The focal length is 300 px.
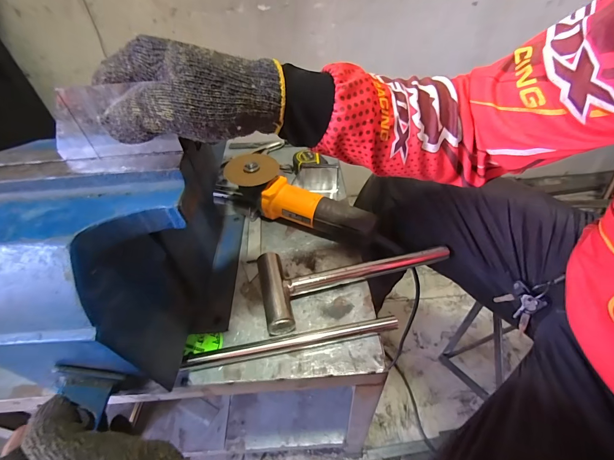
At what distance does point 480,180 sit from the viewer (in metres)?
0.319

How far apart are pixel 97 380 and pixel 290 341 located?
20.2cm

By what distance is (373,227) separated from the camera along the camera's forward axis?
0.483 metres

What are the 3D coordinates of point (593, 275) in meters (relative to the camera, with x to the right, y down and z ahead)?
(0.298, 0.048, 0.310)

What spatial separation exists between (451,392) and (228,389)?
0.714 m

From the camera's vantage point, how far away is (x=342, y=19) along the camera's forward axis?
0.959 metres

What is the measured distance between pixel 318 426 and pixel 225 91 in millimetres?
698

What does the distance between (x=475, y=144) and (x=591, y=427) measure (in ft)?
0.994

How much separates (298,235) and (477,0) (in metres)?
1.003

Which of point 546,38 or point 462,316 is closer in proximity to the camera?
point 546,38

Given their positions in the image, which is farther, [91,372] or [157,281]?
[157,281]

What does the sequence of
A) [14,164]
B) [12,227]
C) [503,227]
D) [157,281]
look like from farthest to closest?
[503,227] > [157,281] > [14,164] > [12,227]

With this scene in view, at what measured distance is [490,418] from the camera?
0.352 meters

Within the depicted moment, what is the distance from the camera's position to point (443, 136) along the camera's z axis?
0.938 feet

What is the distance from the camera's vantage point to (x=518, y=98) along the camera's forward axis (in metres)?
0.249

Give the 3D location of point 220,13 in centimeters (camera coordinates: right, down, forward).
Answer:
(-26.3, -66.1, 91.6)

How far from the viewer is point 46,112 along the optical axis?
0.947m

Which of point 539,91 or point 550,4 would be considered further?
point 550,4

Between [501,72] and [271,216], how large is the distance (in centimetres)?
38.9

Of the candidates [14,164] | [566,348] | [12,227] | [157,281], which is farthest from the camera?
[566,348]

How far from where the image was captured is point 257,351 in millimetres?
374

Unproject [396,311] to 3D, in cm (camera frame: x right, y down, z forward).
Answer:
(30.3, 27.6, 100.5)

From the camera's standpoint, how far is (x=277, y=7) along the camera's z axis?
35.91 inches
